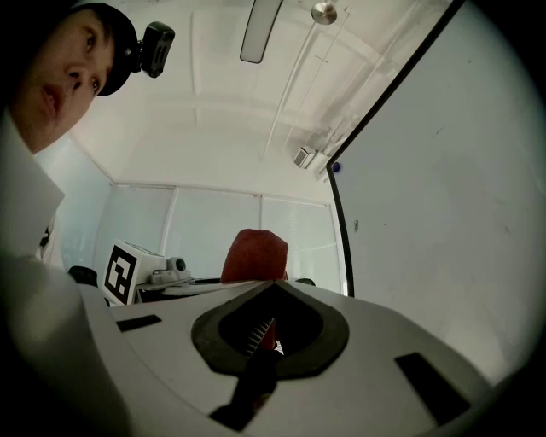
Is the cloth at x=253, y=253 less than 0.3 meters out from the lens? Yep
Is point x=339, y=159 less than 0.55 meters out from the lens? Yep
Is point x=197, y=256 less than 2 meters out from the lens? Yep
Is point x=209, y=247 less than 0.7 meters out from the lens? Nope
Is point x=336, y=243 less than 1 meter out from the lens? Nope
